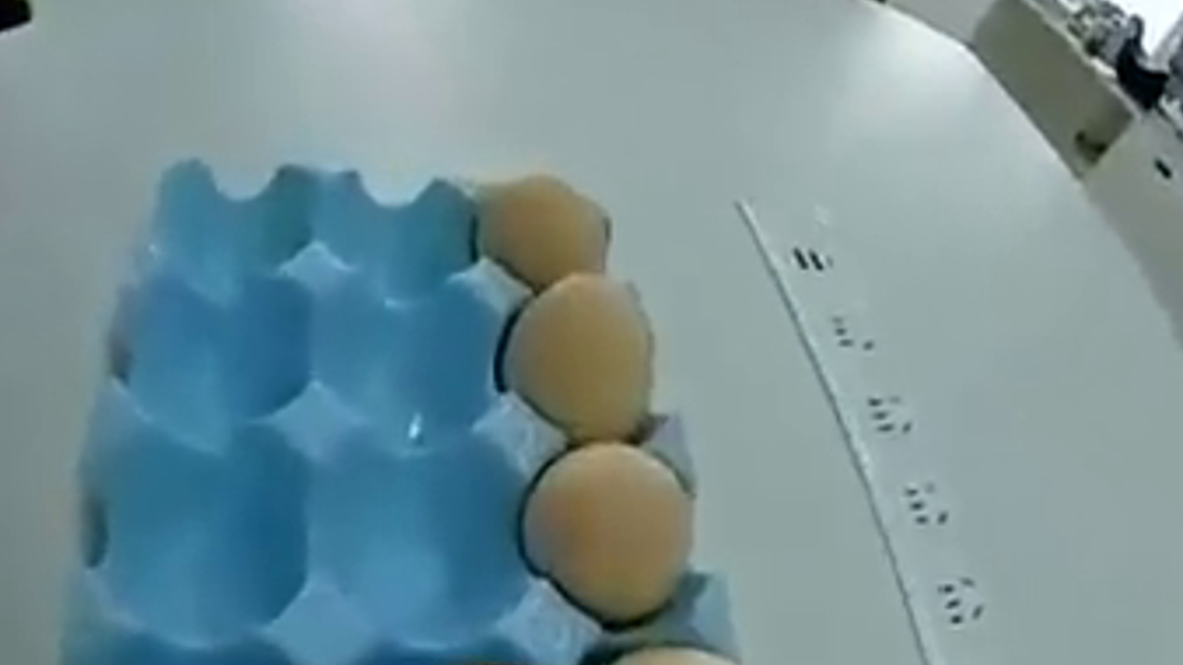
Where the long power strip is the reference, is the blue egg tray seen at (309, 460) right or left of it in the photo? left
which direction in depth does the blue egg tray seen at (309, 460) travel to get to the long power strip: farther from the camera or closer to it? farther
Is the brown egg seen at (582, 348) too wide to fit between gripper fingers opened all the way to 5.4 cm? no
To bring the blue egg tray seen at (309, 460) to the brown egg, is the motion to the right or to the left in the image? right
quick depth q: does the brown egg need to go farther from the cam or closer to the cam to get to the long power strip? farther
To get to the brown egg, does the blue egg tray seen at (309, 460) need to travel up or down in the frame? up
